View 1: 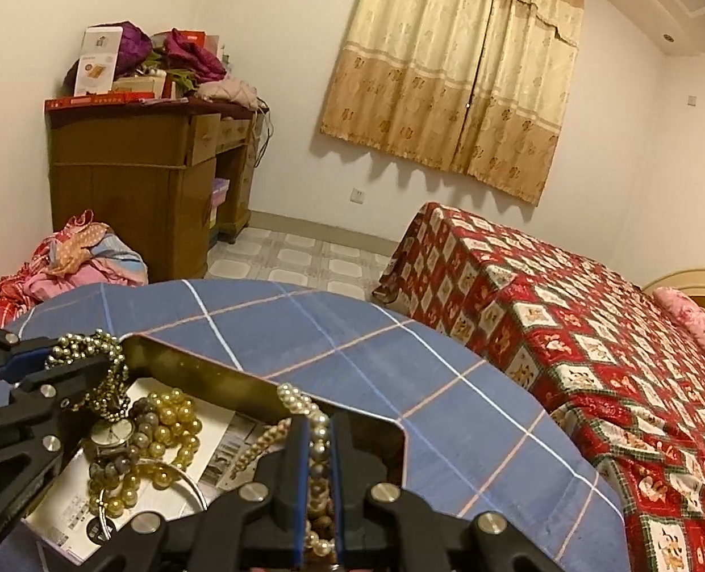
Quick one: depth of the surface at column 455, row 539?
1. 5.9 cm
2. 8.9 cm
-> 1.
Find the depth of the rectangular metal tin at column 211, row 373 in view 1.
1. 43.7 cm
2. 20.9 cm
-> 2.
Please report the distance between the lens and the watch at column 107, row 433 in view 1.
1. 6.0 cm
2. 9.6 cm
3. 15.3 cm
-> 3.
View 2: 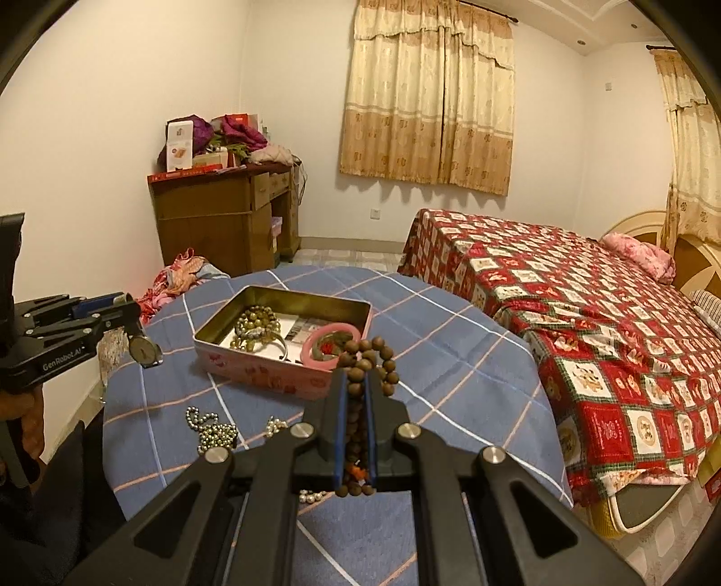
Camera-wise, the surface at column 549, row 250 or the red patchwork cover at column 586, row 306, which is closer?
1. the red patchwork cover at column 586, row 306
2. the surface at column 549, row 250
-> 1.
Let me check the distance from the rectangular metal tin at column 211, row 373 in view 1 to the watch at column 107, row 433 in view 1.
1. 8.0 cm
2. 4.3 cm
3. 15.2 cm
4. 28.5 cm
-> 1.
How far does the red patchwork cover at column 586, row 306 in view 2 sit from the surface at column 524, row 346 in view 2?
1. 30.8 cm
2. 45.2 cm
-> 1.
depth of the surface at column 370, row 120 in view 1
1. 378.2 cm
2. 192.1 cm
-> 2.
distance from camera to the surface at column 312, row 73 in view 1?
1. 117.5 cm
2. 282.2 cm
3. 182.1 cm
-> 3.
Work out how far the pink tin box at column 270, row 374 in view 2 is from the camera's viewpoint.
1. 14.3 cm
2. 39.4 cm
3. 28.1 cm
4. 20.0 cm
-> 3.
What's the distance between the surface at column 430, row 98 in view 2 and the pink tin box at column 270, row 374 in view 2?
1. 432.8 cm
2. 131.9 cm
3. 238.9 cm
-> 3.
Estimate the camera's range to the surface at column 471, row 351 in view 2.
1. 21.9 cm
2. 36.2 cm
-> 2.
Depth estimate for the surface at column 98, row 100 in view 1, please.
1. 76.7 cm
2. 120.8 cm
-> 1.
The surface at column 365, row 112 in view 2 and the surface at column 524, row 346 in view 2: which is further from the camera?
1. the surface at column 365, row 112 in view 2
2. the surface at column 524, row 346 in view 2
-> 1.
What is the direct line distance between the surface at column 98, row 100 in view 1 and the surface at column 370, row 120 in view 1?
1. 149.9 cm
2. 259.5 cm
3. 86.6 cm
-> 1.
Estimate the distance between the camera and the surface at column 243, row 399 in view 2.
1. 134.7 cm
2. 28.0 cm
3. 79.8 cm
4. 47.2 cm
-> 2.
